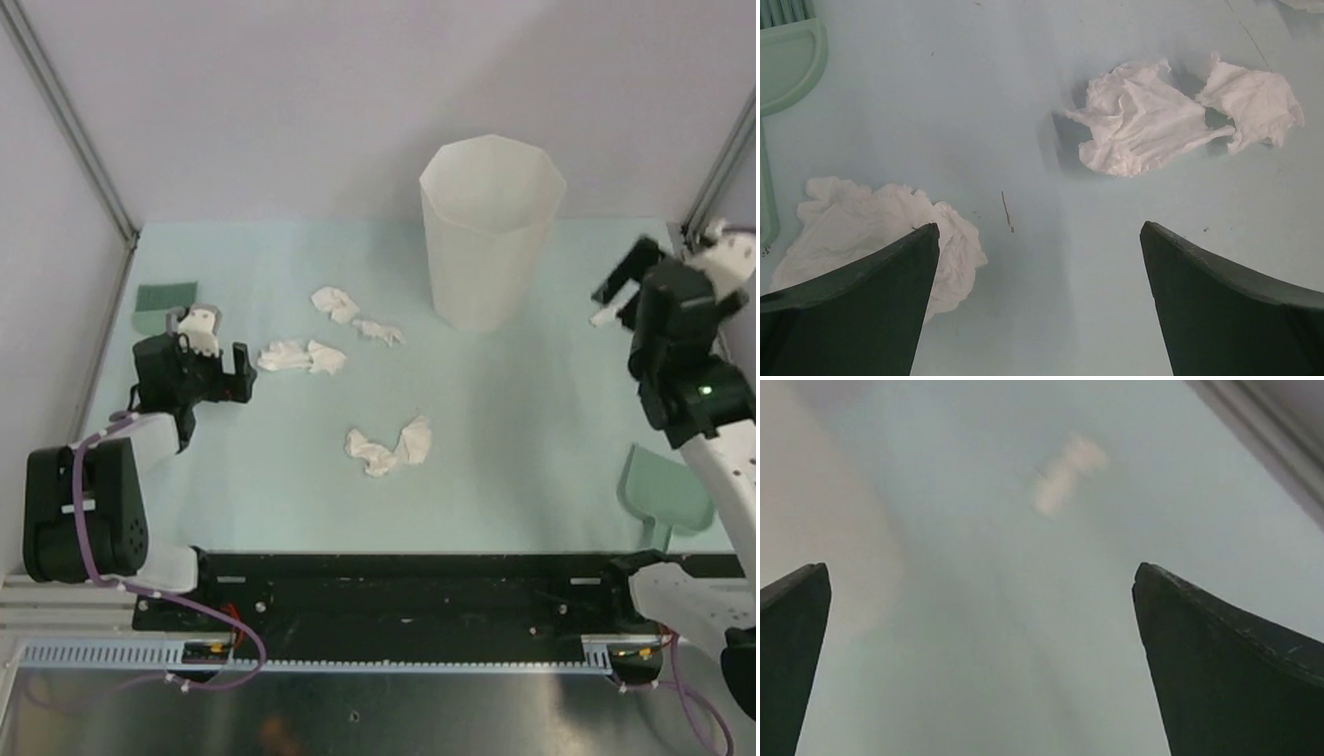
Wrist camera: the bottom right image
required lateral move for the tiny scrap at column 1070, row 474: right
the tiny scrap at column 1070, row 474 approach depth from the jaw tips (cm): 27
